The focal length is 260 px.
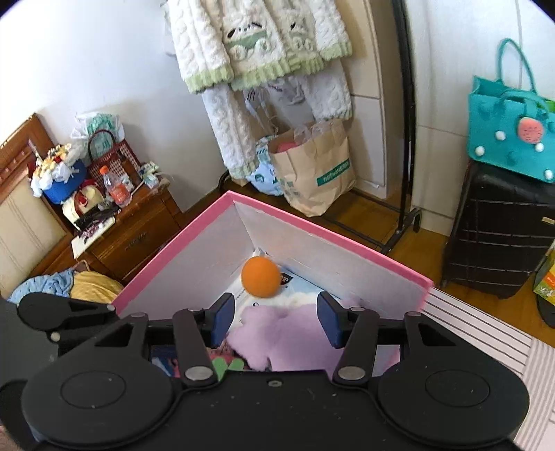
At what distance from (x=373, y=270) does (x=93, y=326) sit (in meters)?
0.209

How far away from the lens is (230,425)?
4.0 cm

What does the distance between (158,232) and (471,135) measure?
1.085 metres

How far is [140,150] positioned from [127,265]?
564 millimetres

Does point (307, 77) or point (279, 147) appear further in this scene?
point (279, 147)

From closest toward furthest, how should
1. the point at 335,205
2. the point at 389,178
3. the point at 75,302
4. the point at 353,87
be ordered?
1. the point at 75,302
2. the point at 353,87
3. the point at 389,178
4. the point at 335,205

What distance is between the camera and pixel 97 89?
0.784m

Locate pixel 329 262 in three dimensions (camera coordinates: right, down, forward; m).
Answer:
(0.046, 0.018, 0.215)

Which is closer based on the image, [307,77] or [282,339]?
[282,339]

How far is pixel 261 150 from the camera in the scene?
3.502ft

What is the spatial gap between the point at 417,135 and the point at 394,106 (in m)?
0.246

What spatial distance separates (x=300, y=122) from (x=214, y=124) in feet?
1.992

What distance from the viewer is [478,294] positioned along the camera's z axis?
2.421ft

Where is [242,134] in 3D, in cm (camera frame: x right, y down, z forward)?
(-10.1, -33.5, 76.3)

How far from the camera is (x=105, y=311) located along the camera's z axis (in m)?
0.165

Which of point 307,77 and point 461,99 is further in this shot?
point 307,77

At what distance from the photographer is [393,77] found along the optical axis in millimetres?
802

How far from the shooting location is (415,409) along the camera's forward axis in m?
0.038

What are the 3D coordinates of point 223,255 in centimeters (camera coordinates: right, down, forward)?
(-5.6, 1.6, 28.2)

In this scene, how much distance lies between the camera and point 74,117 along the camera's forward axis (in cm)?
77.0

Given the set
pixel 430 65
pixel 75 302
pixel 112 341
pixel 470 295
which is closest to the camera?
pixel 112 341

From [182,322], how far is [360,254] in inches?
5.12

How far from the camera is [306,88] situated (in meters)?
0.885
